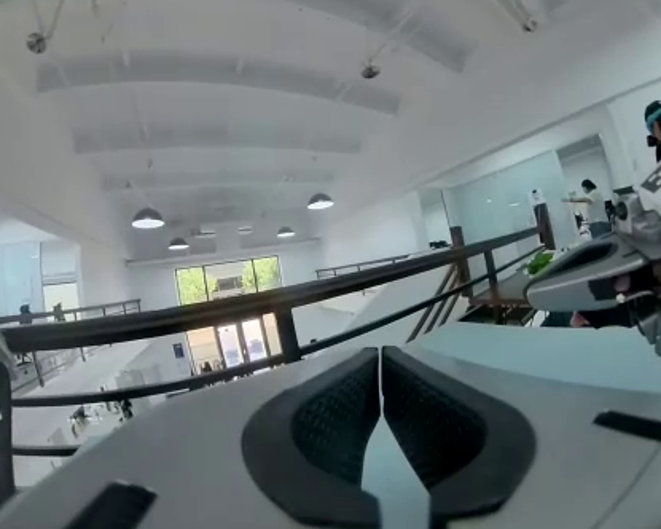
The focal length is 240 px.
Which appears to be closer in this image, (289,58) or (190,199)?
(289,58)

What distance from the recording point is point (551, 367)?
0.370 meters

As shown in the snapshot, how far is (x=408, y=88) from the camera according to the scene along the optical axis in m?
3.261

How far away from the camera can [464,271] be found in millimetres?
3617

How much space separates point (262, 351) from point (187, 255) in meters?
2.847

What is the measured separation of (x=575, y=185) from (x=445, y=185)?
2.749 metres

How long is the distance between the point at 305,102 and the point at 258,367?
3982 millimetres

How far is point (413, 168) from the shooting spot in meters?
4.002

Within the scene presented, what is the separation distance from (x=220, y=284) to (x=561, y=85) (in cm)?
716.3

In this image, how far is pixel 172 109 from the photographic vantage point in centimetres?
292.1

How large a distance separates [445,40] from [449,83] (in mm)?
837

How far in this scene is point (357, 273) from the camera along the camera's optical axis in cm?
99.4

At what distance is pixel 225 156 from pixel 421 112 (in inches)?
147.46

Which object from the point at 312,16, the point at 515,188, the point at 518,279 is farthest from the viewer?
the point at 515,188

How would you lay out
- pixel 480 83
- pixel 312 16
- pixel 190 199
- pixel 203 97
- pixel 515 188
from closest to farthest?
pixel 312 16 < pixel 480 83 < pixel 203 97 < pixel 515 188 < pixel 190 199

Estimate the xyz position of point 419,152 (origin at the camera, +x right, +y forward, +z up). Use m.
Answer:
(1.553, 3.783, 2.017)

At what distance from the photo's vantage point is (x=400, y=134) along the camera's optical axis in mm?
4049

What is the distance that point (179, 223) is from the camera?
5.522 m

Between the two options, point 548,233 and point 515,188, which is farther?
point 515,188

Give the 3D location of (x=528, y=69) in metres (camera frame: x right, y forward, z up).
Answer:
(2.451, 1.806, 2.514)

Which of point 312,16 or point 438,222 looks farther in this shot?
point 438,222

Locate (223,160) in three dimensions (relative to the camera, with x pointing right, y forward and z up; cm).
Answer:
(-213.2, 433.7, 195.2)

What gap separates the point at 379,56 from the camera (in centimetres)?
252.5
